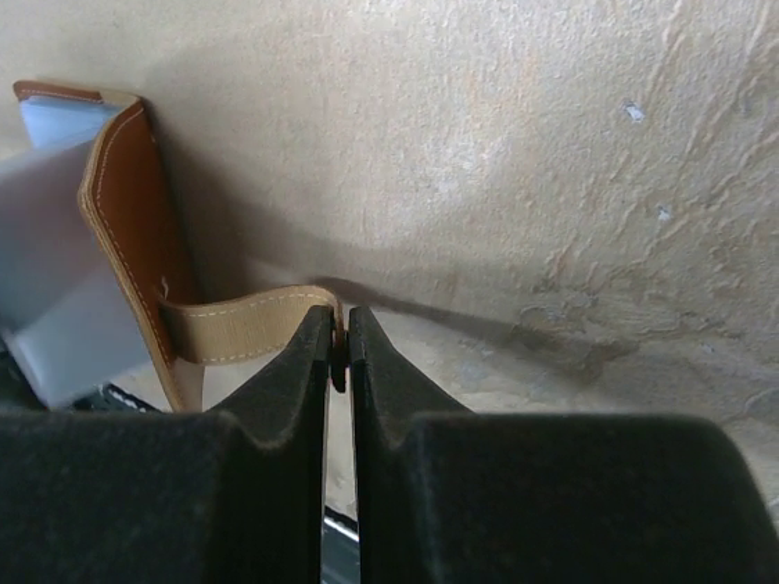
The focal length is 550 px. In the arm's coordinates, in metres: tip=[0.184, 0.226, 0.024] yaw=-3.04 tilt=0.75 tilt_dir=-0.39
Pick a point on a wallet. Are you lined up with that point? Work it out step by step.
Wallet: pixel (128, 205)
Going straight down, the gripper lands at: (370, 293)
Error right in the picture: about -0.062 m
Error up in the picture: about 0.022 m
Picture right, in the arm's axes = (cos(yaw), sin(yaw)) = (cos(-3.04), sin(-3.04)) = (-0.995, -0.101)
Picture up, in the arm's axes = (-sin(yaw), cos(yaw)) = (0.101, -0.995)
Move = error right * picture right + error up * picture up = -0.062 * (-0.995, -0.101) + 0.022 * (0.101, -0.995) = (0.064, -0.016) m
New position = tip + move = (0.184, 0.226) + (0.064, -0.016) = (0.248, 0.210) m
Distance to move = sqrt(0.064^2 + (-0.016)^2) = 0.066 m
Lined up (within 0.02 m)? 0.066 >= 0.02, so no
